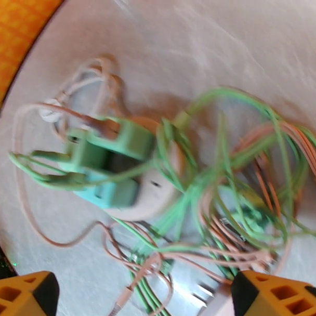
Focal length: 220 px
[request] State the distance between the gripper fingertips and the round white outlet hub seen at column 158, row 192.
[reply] About 10 centimeters.
